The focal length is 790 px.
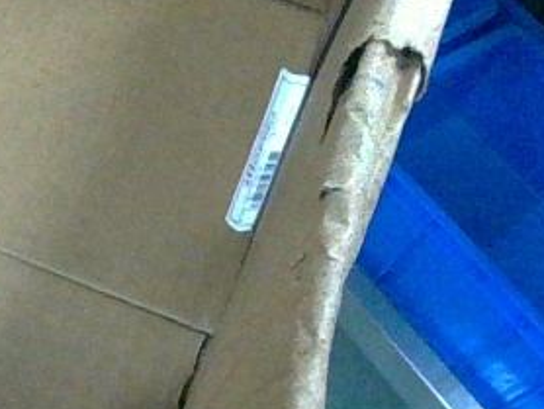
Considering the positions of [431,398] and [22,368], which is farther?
[431,398]

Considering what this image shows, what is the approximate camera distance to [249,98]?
31.0 cm

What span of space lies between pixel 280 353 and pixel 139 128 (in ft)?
0.74

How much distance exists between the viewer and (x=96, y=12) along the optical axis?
0.32m

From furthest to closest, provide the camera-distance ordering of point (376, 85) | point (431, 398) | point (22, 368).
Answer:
point (431, 398)
point (22, 368)
point (376, 85)

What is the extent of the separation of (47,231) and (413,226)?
1.955ft

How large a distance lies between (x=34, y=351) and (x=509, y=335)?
637mm

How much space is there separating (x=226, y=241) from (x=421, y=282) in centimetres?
60.0

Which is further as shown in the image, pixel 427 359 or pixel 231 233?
pixel 427 359

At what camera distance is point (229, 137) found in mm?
301

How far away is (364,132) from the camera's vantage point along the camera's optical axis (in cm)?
9.1

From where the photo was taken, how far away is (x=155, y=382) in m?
0.25

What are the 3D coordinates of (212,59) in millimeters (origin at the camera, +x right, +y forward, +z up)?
(-24, 315, 56)

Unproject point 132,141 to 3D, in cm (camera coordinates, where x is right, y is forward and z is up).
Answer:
(-5.3, 29.4, 2.3)

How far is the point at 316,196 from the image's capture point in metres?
0.09

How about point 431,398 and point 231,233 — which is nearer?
point 231,233

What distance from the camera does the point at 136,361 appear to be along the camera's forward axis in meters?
0.26

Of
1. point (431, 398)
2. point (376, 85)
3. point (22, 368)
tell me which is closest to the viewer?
point (376, 85)

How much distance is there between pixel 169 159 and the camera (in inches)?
11.55

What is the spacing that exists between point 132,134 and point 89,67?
3.3 centimetres

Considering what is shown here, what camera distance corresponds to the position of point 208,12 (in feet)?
1.06

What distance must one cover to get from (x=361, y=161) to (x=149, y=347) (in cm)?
18.4

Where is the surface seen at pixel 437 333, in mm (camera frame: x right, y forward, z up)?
(175, 862, -140)
